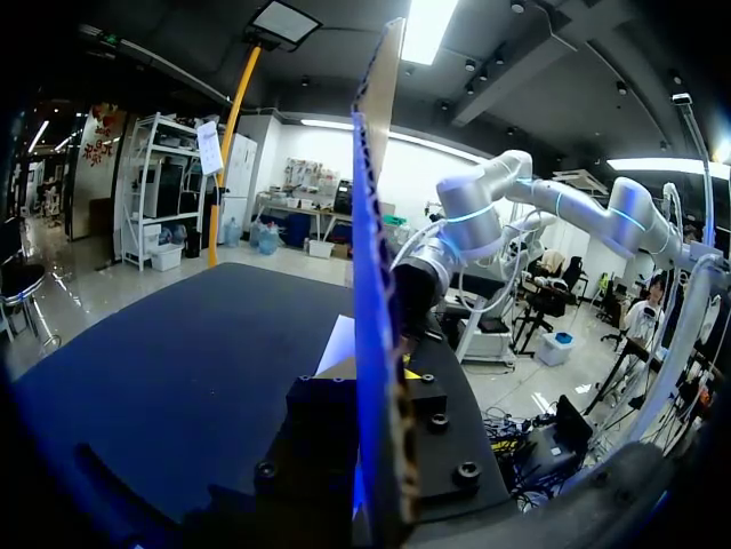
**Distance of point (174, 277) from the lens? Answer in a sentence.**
The camera sees point (174, 277) at a depth of 2.02 m.

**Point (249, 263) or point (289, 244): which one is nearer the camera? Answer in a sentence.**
Looking at point (249, 263) and point (289, 244), what sits nearer the lens is point (249, 263).

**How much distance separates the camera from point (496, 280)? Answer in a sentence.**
In this image, the depth of point (496, 280) is roughly 1.34 m.

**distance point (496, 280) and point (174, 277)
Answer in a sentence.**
The distance separating point (496, 280) and point (174, 277) is roughly 2.99 m.

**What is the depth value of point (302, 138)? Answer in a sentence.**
Point (302, 138) lies at roughly 4.49 m from the camera.

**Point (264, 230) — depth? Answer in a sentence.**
The range from the camera to point (264, 230) is 3.53 m.

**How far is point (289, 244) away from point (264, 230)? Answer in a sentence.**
The direct distance between point (289, 244) and point (264, 230) works out to 0.84 m.

